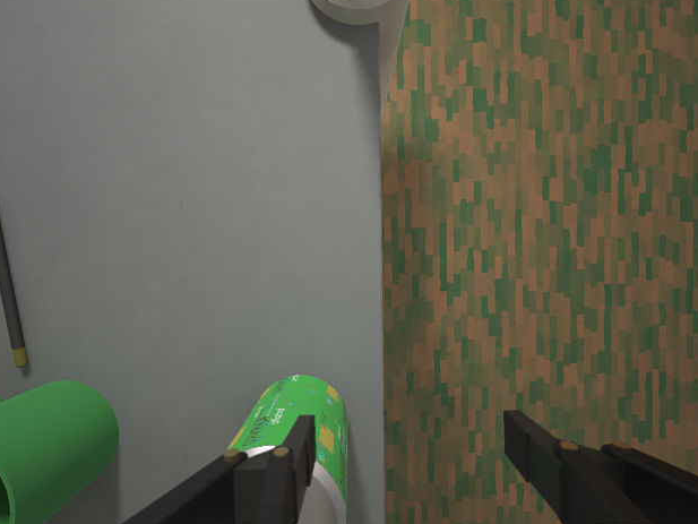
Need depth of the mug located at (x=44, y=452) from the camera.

21.0 centimeters.

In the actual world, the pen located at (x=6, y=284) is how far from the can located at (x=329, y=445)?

27.9 centimeters.

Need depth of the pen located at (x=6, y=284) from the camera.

26.4 centimeters.

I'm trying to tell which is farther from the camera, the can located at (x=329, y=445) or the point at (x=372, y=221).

The point at (x=372, y=221).

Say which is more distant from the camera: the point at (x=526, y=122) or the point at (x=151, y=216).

The point at (x=526, y=122).

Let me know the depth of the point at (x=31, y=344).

27.1 centimeters.

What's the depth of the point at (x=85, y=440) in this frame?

23.9 centimeters.

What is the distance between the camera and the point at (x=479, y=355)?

91.8 centimeters.

